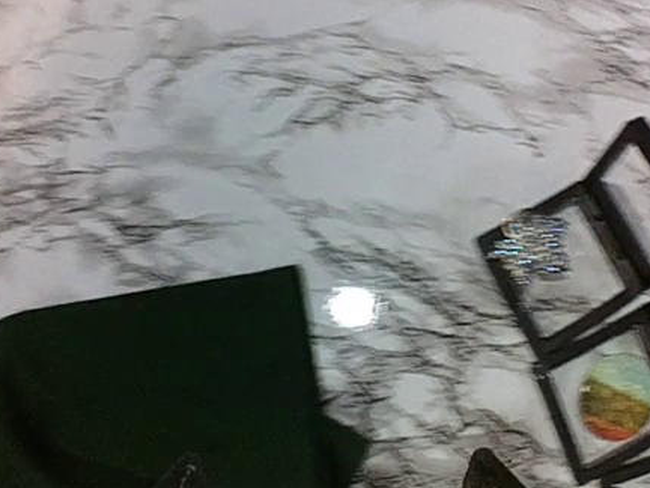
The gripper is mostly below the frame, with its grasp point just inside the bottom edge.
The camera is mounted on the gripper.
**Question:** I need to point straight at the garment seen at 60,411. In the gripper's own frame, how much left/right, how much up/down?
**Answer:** It's 0.159 m to the left and 0.128 m down in the gripper's frame.

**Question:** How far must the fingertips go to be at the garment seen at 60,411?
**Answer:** Around 0.240 m to the garment seen at 60,411.

